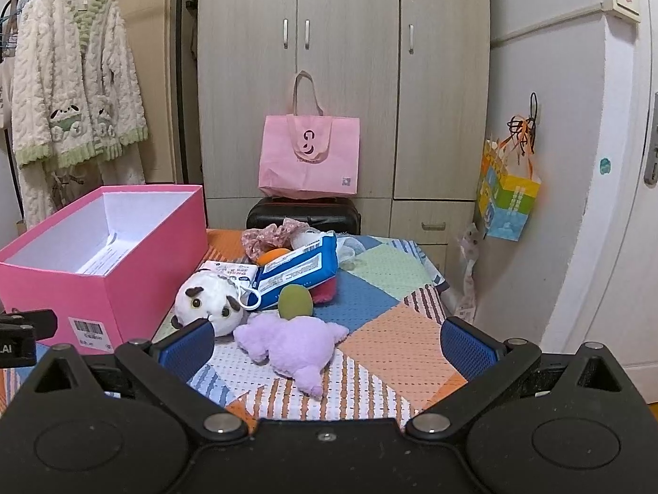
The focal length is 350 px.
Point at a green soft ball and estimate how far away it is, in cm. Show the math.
Location: (295, 302)
Opposite edges: (277, 305), (311, 297)
Size in pixels = √((311 - 277)² + (305 - 297)²) = 35 px
Real size ≈ 3.9 cm
Distance from the camera = focal length × real size / size in pixels = 350 × 3.9 / 35 = 39.0 cm
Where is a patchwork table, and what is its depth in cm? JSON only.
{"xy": [398, 349], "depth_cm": 36.0}
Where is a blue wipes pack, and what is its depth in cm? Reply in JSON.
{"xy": [299, 269], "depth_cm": 41.1}
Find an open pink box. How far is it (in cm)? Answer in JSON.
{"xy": [110, 288], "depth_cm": 27.3}
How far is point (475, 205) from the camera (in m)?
1.309
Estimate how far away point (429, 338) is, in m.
0.377
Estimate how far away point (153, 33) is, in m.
1.079
